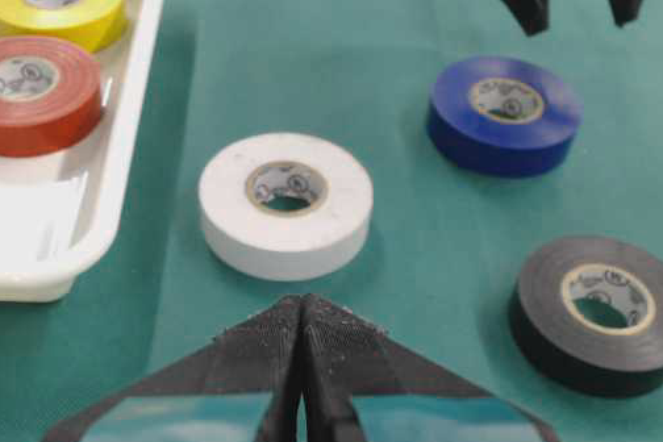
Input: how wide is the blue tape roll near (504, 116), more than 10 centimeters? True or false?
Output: false
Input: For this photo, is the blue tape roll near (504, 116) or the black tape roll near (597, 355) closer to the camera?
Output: black tape roll
